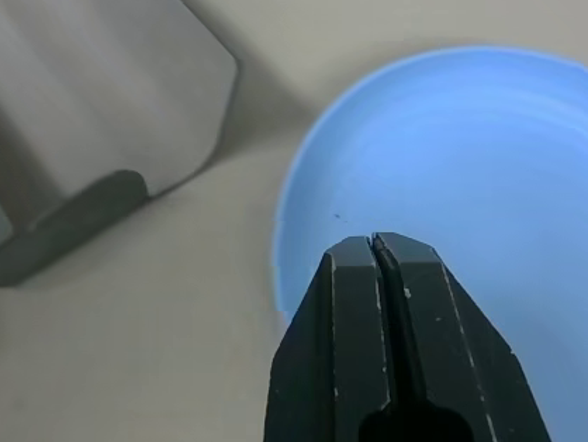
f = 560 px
nearer item, the surface at [491, 361] vs the surface at [225, 313]:
surface at [491, 361]
the surface at [182, 422] camera depth (mm):
173
closer: the surface at [242, 341] or the surface at [549, 149]:
surface at [242, 341]
the surface at [356, 49] depth (from camera) (mm):
240
range the surface at [491, 361] to the surface at [182, 422] (mm):
129
